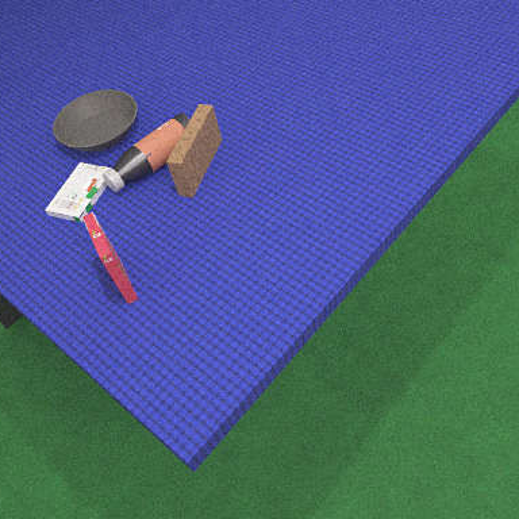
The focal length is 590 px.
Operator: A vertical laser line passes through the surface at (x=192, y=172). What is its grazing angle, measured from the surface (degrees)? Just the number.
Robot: 0
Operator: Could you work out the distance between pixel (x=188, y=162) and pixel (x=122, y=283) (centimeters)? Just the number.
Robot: 18
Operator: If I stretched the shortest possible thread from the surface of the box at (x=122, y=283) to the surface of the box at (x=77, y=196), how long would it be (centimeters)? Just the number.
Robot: 9
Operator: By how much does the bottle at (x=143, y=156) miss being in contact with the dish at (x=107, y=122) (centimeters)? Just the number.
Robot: 4
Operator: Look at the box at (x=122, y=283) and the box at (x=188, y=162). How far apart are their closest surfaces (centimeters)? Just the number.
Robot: 12
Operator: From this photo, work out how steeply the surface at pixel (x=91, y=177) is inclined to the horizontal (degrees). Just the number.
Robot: 0
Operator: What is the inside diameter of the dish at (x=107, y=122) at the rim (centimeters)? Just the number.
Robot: 12
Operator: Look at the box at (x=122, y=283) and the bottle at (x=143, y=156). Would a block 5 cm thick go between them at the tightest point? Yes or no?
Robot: Yes
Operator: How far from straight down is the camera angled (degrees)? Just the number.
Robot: 38
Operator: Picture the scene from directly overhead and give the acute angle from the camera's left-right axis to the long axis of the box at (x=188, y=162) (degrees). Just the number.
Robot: 72
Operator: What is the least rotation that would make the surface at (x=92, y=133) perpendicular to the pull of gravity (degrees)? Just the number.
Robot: 0
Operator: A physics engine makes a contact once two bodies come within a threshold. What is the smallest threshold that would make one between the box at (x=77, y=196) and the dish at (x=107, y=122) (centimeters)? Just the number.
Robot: 2
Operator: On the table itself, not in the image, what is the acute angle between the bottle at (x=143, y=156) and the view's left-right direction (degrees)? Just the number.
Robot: 43
